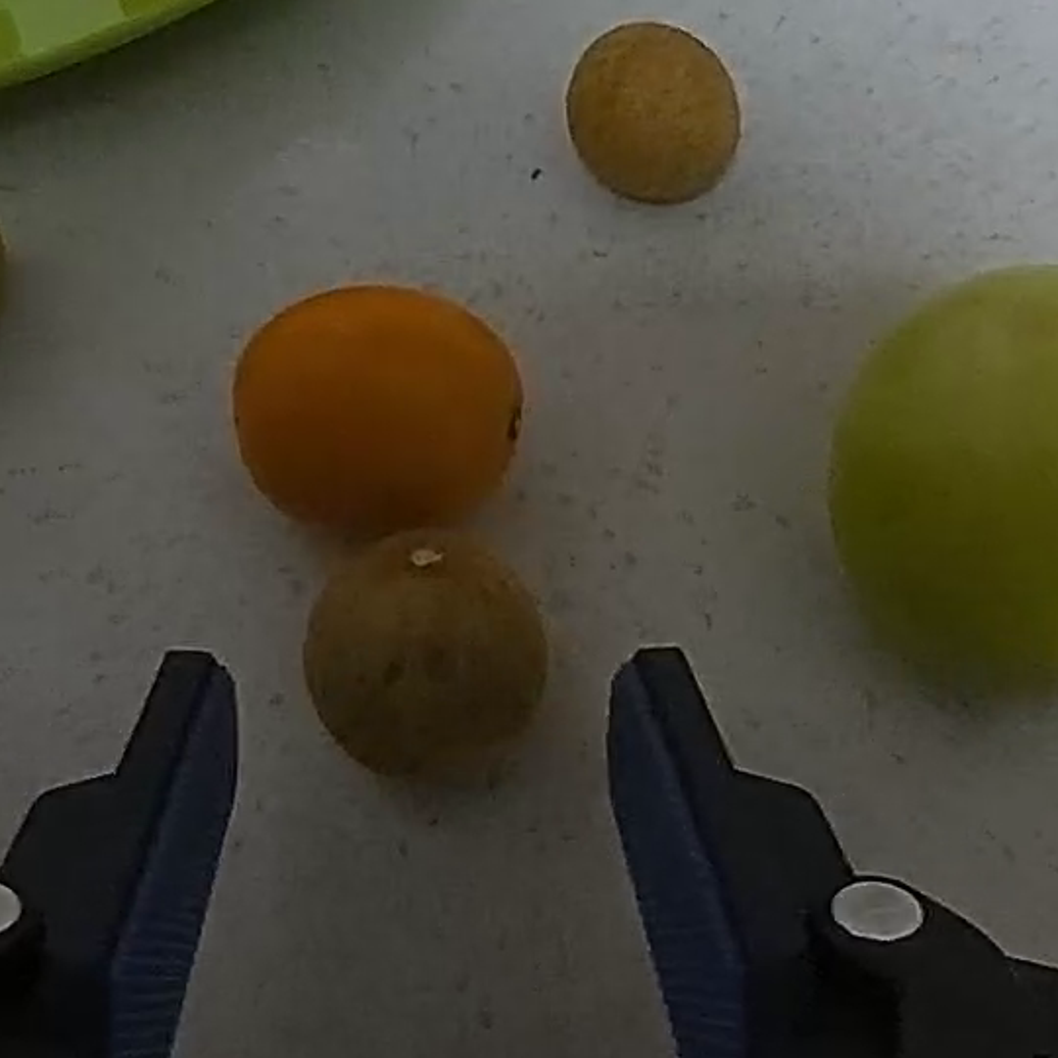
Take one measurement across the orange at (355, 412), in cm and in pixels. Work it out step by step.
Real size: about 3.6 cm
Endpoints: (236, 436), (520, 381)
Apparent size = sqrt((520 - 236)^2 + (436 - 381)^2) = 289 px
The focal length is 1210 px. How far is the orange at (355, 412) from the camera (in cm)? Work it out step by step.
Distance = focal length * real size / apparent size = 1210 * 3.6 / 289 = 15.1 cm
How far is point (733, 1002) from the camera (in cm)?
7.2
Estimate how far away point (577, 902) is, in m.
0.129
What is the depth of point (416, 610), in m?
0.128
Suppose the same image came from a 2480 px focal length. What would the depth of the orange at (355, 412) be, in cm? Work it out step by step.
Distance = focal length * real size / apparent size = 2480 * 3.6 / 289 = 30.9 cm
